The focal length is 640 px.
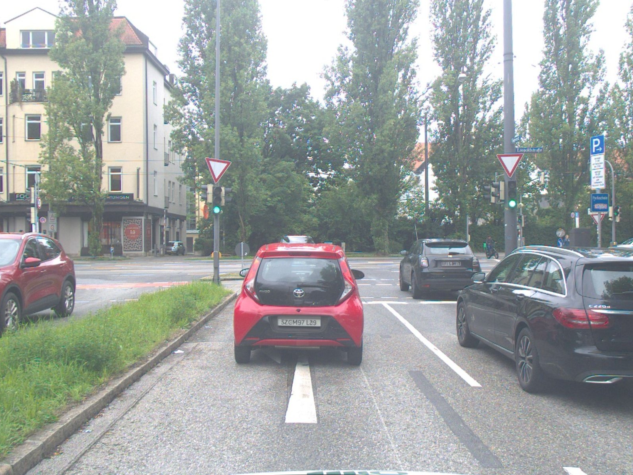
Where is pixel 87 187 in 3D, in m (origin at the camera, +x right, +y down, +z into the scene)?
(-17.87, -3.71, 49.97)

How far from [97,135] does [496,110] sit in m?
34.7

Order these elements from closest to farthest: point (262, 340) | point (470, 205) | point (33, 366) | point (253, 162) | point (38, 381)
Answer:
point (38, 381) < point (33, 366) < point (262, 340) < point (253, 162) < point (470, 205)

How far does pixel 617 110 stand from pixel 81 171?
47.9 m

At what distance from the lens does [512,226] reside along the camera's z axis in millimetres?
60489

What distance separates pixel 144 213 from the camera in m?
58.3

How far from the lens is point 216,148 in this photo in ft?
160

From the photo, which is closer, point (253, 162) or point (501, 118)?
point (253, 162)

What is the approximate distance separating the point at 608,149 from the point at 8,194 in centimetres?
5455

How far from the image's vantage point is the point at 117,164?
5828cm

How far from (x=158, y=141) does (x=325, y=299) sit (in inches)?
2315

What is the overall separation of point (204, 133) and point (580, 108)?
115 ft

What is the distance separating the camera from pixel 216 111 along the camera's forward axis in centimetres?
4967

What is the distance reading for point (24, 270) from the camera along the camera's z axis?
11.0 meters

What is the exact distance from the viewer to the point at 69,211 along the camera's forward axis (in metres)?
57.0

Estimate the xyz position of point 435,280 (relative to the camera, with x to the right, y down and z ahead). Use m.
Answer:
(2.97, 1.02, 15.89)

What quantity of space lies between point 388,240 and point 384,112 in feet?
32.4

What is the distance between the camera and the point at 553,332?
19.8 ft

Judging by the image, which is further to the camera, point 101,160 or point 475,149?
point 475,149

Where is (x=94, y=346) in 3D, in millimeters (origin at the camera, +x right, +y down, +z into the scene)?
(-2238, 1049, 6468)

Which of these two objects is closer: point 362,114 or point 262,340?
point 262,340

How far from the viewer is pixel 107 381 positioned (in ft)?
20.2

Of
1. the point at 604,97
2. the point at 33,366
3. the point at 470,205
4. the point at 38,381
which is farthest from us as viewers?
the point at 470,205
